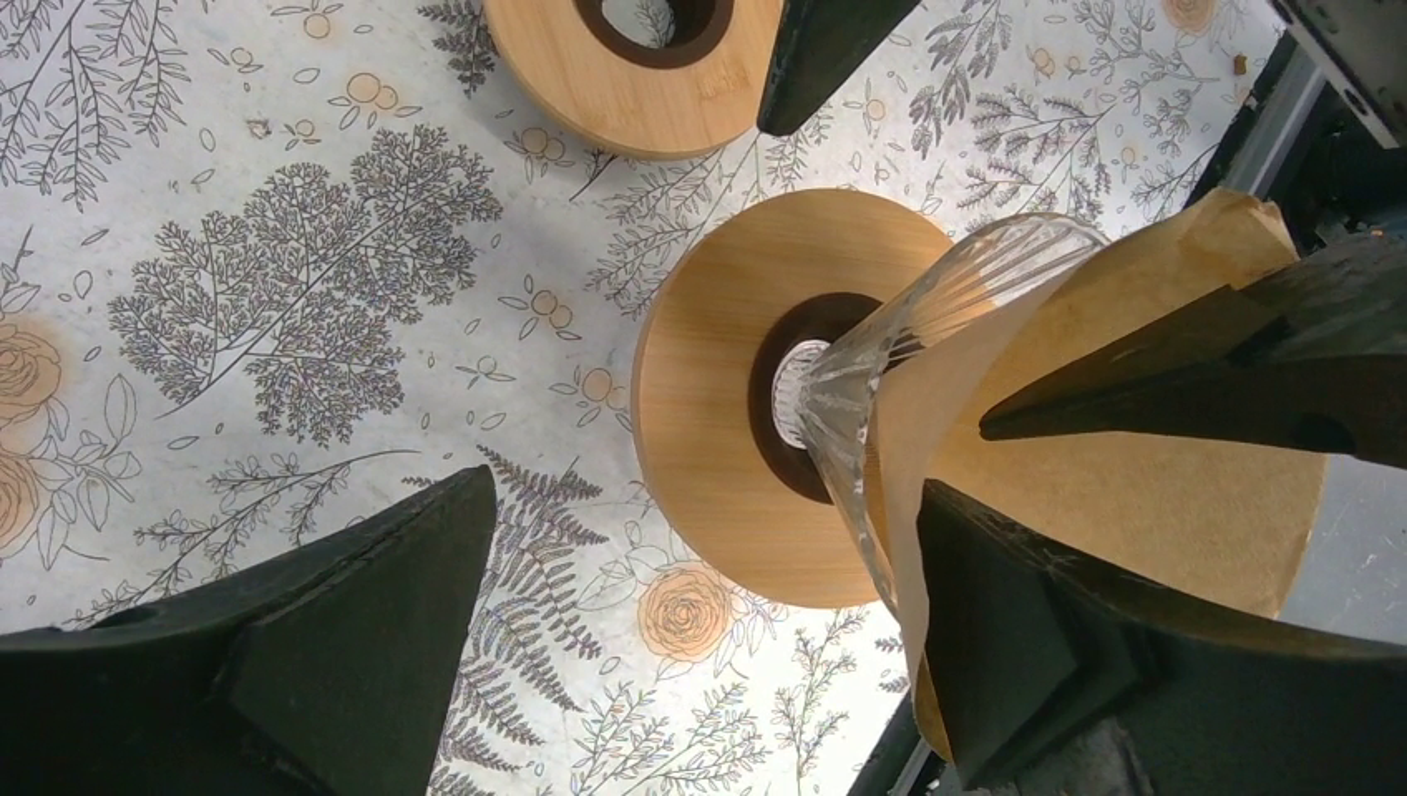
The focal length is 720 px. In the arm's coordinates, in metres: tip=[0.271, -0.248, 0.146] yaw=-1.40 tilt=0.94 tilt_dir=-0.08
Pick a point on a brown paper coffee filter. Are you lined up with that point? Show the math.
Brown paper coffee filter: pixel (1193, 509)
Where the gripper would land if it went straight down: (650, 481)
Offset right in the image ≈ 0.098 m
Offset up in the image ≈ -0.003 m
Image right, in the arm's axes = (cos(yaw), sin(yaw)) = (cos(-1.40), sin(-1.40)) = (0.170, -0.985)
Image up, in the arm's axes = (-sin(yaw), cos(yaw)) = (0.985, 0.170)
Move = offset right · image right + offset up · image up = 0.098 · (0.170, -0.985) + (-0.003) · (0.985, 0.170) = (0.014, -0.097) m
Target = tip + move = (0.271, -0.248) + (0.014, -0.097) = (0.285, -0.345) m
Distance to move = √(0.014² + (-0.097)²) = 0.098 m
Lined up (within 0.02 m)? 0.098 ≥ 0.02, so no
